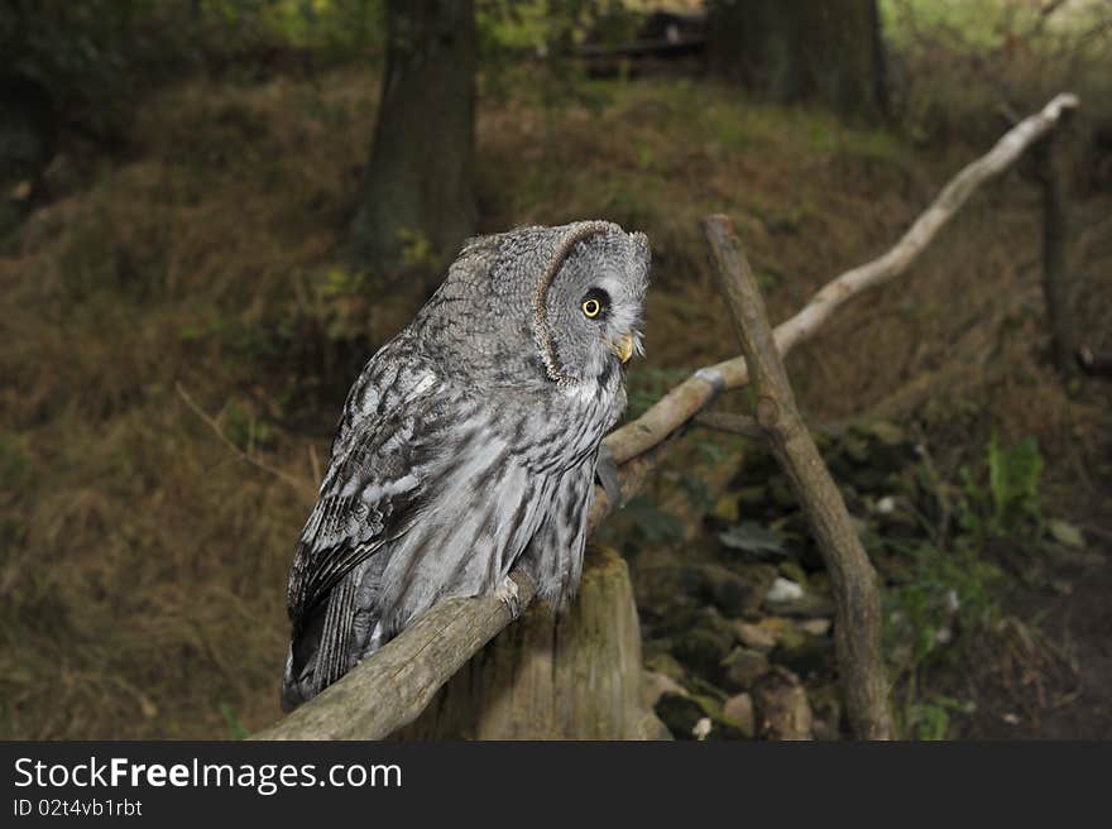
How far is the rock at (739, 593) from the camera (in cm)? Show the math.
Edges: (707, 578), (774, 578)
Physical size ~ 21.4 cm
Size in pixels = 774 - 707 = 67 px
Focal length ~ 1140 px
Distance from the camera = focal length * physical size / size in pixels = 1140 * 21.4 / 67 = 364.1 cm
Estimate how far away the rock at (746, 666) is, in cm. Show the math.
Edges: (730, 682), (760, 651)
Physical size ~ 12.1 cm
Size in pixels = sqrt((760 - 730)**2 + (682 - 651)**2) = 43 px
Distance from the camera = focal length * physical size / size in pixels = 1140 * 12.1 / 43 = 320.8 cm
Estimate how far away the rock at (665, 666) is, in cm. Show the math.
Edges: (644, 658), (685, 671)
Physical size ~ 12.1 cm
Size in pixels = sqrt((685 - 644)**2 + (671 - 658)**2) = 43 px
Distance from the camera = focal length * physical size / size in pixels = 1140 * 12.1 / 43 = 320.8 cm
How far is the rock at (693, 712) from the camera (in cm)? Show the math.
Edges: (666, 693), (734, 740)
Physical size ~ 21.3 cm
Size in pixels = sqrt((734 - 666)**2 + (740 - 693)**2) = 83 px
Distance from the camera = focal length * physical size / size in pixels = 1140 * 21.3 / 83 = 292.6 cm
